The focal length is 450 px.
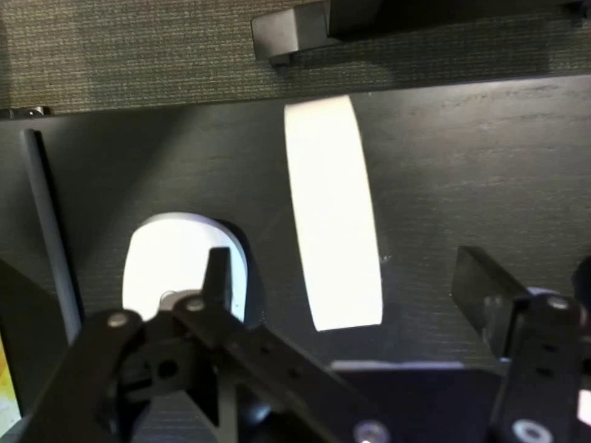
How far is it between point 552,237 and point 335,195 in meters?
0.142

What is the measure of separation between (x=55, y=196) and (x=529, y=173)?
0.247 metres

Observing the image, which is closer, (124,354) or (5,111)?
(124,354)

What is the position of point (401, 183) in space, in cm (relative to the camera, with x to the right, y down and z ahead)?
(5.3, -1.9, 23.2)

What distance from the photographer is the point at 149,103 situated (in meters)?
0.933

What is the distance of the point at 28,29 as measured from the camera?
92.5 centimetres

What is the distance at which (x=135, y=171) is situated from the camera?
23.9 cm

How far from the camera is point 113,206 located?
0.793 feet

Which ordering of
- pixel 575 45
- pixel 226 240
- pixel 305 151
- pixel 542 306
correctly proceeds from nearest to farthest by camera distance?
pixel 542 306
pixel 305 151
pixel 226 240
pixel 575 45

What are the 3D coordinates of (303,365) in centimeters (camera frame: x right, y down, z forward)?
(0.1, 2.8, 8.9)

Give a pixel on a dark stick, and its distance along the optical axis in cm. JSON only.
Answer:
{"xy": [50, 234], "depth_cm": 24.0}

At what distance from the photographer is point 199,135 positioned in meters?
0.234

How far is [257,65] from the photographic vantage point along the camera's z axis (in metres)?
0.912

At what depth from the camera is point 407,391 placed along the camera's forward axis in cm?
9.1

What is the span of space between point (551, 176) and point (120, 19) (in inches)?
36.56

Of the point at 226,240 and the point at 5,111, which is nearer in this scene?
the point at 226,240

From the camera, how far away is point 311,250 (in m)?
0.148
